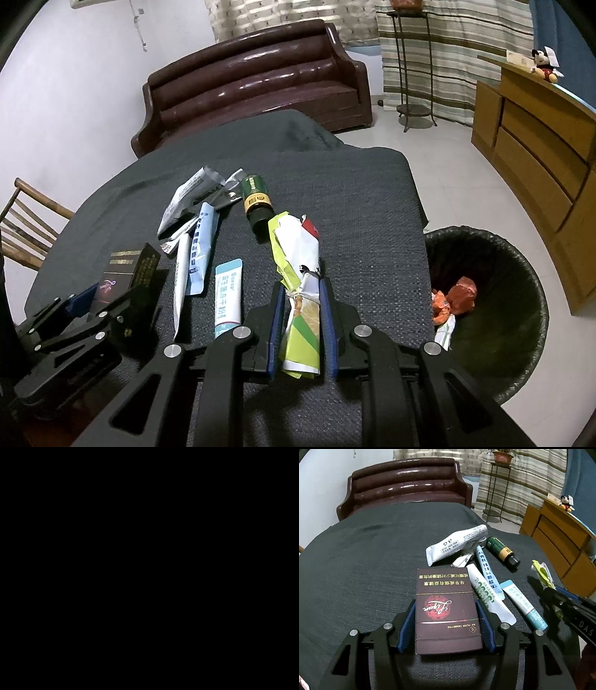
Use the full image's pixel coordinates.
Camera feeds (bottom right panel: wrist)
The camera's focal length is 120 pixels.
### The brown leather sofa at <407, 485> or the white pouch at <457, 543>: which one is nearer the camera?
The white pouch

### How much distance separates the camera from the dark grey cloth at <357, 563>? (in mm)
176 mm

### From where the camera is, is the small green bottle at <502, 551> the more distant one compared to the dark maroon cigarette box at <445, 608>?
Yes

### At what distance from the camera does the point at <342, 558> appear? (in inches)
7.2 in

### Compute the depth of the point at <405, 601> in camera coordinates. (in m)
0.136 m

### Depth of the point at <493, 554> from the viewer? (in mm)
205 mm

